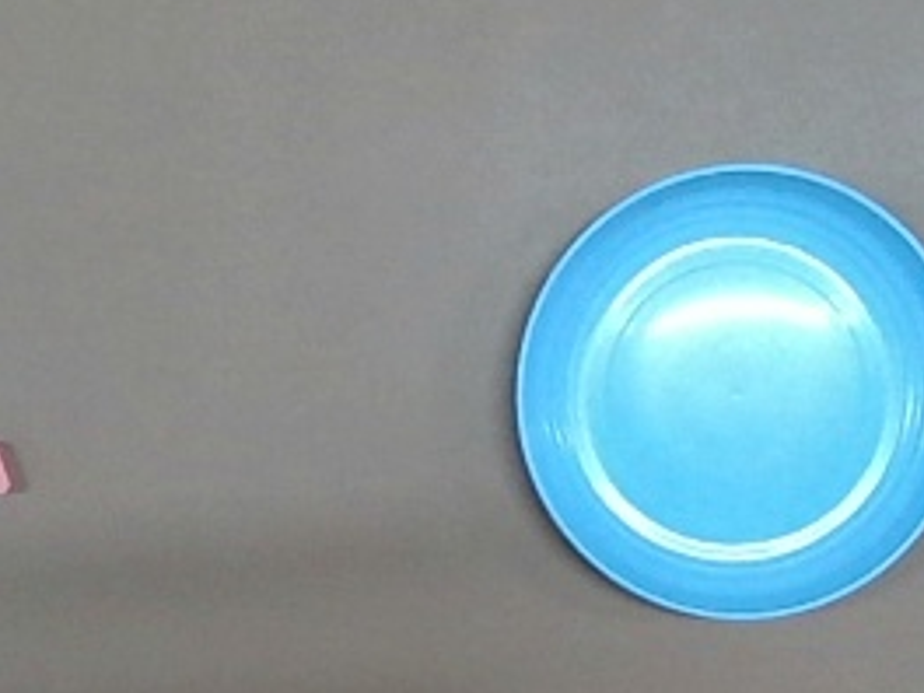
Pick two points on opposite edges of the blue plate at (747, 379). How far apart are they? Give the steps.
Physical span ≈ 19.8 cm
Edge pixels: (745, 166), (745, 617)
Span in the image = 617 - 166 = 451 px
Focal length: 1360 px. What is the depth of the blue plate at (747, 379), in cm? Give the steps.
Depth = focal length * physical span / span in the image = 1360 * 19.8 / 451 = 59.7 cm
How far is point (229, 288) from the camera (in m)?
0.615
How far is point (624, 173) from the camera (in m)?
0.608
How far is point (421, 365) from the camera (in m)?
0.617
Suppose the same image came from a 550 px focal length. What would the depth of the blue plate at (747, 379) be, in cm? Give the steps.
Depth = focal length * physical span / span in the image = 550 * 19.8 / 451 = 24.1 cm
